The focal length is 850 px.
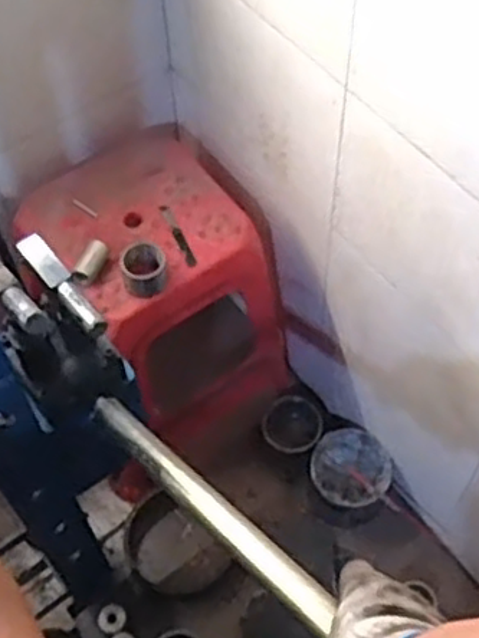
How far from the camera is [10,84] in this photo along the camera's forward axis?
1.106m

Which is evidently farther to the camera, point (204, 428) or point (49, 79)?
point (204, 428)

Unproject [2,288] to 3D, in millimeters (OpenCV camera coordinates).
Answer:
(-222, -29, 799)

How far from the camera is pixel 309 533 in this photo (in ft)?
4.515

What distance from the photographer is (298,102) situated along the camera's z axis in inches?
38.86

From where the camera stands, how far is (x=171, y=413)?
137.8cm

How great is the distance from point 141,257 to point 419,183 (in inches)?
15.07

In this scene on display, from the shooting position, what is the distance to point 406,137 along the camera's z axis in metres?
0.847

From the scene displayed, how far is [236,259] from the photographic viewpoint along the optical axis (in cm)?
112.1

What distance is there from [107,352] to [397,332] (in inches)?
15.06

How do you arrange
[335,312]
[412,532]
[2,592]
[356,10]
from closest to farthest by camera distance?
[2,592], [356,10], [335,312], [412,532]

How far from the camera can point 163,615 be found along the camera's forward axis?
123.1 centimetres

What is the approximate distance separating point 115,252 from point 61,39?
292 mm

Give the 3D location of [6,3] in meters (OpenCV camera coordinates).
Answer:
(-0.288, -0.390, 1.029)

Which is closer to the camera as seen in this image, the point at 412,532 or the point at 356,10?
the point at 356,10

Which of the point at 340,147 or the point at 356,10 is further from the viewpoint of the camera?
the point at 340,147

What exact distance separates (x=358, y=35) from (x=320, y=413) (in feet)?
2.324

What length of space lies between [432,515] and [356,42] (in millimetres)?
753

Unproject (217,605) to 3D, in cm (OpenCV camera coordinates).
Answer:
(-3.1, 40.6, 124.8)

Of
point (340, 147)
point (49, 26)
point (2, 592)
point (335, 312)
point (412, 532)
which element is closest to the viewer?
point (2, 592)

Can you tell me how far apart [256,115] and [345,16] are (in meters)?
0.285

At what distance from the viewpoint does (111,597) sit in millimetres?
1222

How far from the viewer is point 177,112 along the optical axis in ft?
4.162
